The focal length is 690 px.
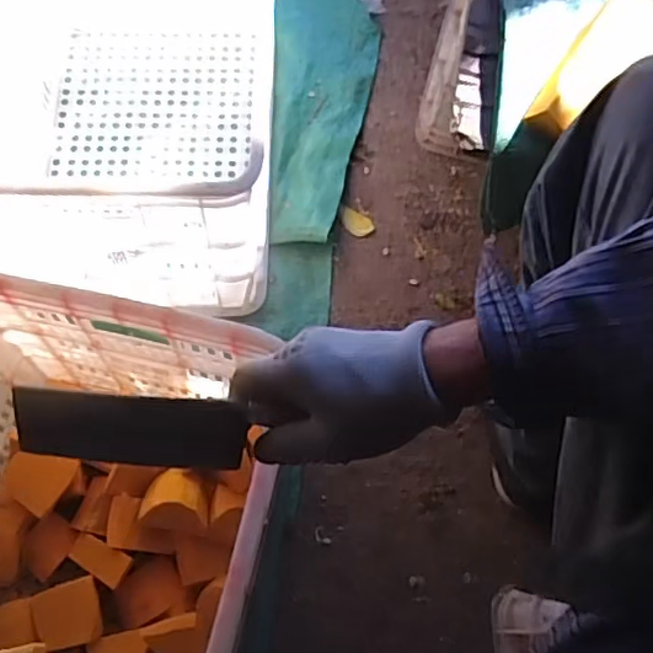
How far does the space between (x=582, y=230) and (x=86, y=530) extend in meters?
0.610

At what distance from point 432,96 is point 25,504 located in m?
0.781

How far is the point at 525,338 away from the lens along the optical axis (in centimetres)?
37.7

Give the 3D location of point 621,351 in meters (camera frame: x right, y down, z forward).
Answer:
(0.148, 0.015, 0.368)

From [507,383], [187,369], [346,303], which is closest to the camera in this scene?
[507,383]

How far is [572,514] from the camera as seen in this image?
0.439 metres

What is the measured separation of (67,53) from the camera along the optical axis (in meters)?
1.059

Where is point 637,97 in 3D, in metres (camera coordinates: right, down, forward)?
(0.201, -0.146, 0.497)

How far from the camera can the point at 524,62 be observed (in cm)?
77.2

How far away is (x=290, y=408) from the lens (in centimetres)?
42.3

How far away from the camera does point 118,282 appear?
0.867 metres

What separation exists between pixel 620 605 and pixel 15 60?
982 mm

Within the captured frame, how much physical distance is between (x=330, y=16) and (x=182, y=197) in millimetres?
596

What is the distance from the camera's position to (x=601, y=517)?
41.2 cm

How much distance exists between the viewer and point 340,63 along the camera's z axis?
1121mm

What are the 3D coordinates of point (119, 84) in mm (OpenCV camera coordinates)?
(-322, -366, 1083)

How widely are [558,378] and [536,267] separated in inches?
9.00

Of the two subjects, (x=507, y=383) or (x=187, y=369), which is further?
(x=187, y=369)

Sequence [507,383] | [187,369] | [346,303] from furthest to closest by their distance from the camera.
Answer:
[346,303], [187,369], [507,383]

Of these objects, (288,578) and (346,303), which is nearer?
(288,578)

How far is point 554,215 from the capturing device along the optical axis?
541mm

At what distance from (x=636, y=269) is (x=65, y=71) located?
950 millimetres
